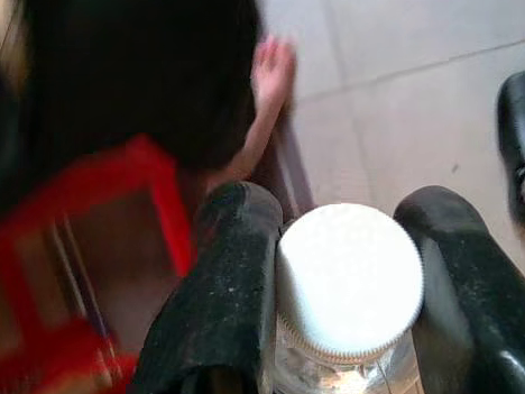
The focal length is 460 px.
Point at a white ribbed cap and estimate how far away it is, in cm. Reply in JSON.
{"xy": [348, 271], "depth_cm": 7.9}
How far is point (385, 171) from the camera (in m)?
0.636
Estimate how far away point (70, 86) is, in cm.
20.3
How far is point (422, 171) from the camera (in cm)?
62.2
